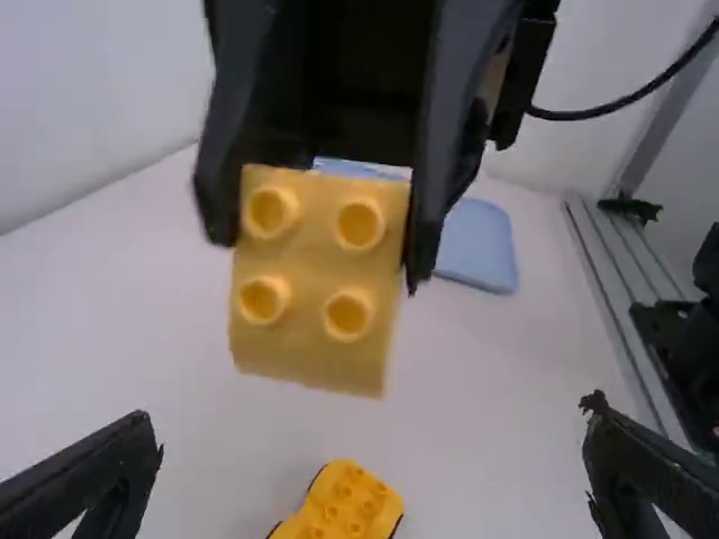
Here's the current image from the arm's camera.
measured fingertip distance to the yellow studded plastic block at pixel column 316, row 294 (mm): 37
